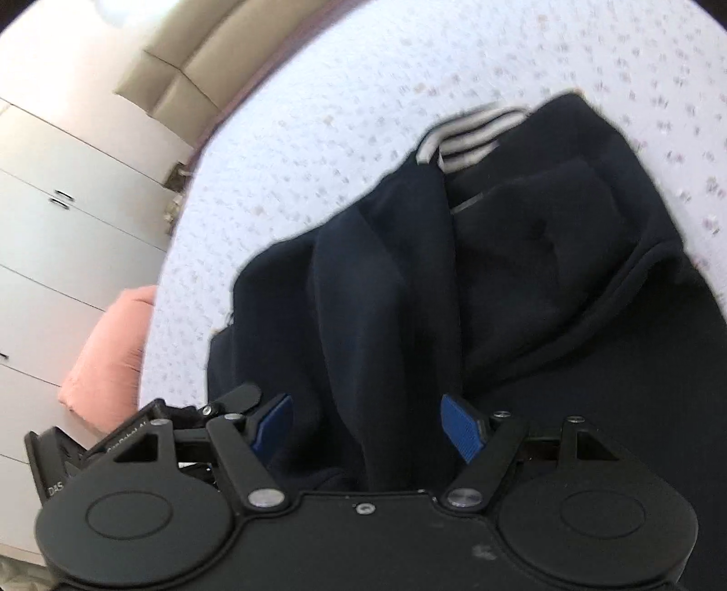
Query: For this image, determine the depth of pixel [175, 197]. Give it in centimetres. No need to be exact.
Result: 168 centimetres
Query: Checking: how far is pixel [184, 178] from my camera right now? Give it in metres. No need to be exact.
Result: 1.63 metres
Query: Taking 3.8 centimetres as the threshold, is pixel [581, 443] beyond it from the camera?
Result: Yes
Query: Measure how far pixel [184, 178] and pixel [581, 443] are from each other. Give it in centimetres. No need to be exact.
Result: 209 centimetres
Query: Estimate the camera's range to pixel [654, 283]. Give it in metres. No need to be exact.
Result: 0.17 metres
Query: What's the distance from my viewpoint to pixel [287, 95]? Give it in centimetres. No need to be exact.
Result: 82 centimetres
